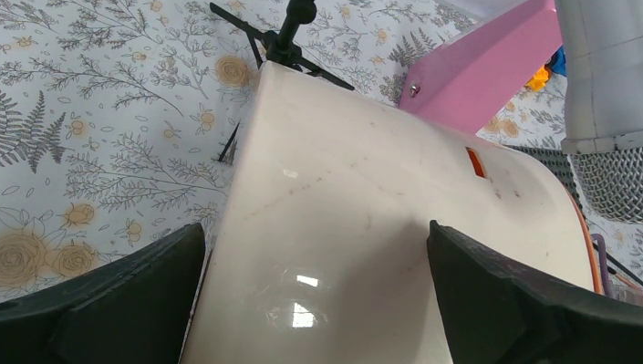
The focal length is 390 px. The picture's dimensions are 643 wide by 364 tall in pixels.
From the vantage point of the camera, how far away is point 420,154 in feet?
0.55

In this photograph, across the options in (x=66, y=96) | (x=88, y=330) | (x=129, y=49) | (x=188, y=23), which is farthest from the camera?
(x=188, y=23)

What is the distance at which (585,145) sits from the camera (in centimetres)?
13.7

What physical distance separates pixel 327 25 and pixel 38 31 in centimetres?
31.2

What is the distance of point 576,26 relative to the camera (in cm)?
13.8

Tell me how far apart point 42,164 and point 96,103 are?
7.3cm

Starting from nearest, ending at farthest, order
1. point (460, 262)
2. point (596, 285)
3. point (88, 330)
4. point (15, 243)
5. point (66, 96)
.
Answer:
point (88, 330) → point (460, 262) → point (596, 285) → point (15, 243) → point (66, 96)

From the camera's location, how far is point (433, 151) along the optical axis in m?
0.17

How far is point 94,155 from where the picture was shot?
0.35 meters

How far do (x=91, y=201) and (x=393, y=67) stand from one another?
1.269 feet

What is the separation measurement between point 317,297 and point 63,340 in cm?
7.9

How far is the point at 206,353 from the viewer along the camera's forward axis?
116 millimetres

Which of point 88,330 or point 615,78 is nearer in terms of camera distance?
point 88,330

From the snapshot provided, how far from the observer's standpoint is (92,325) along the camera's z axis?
73mm

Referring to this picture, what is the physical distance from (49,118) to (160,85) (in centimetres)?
10.2

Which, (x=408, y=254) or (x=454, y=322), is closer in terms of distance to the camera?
(x=454, y=322)

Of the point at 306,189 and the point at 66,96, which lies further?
the point at 66,96

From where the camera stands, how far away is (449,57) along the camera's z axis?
0.44 m

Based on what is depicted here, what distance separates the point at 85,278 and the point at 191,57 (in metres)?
0.37

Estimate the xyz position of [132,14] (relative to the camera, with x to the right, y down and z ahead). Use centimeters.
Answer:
(-19.8, -17.6, 40.9)

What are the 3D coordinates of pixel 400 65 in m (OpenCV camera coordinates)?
(0.107, -0.157, 0.528)

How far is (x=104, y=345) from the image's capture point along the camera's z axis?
78 mm

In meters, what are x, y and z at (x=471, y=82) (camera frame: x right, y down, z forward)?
(0.158, -0.104, 0.411)
